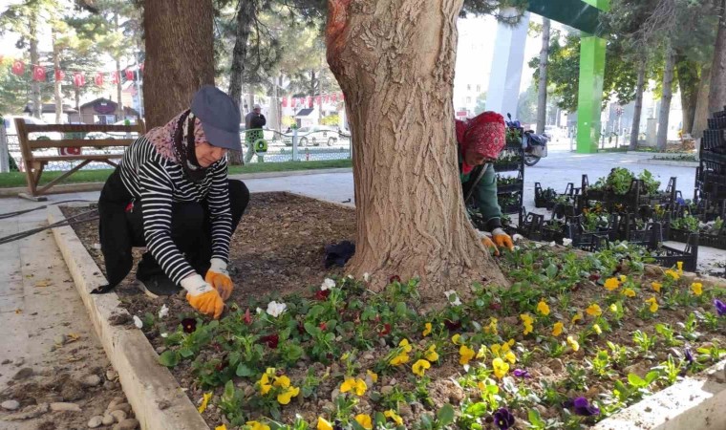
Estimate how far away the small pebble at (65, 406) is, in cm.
215.6
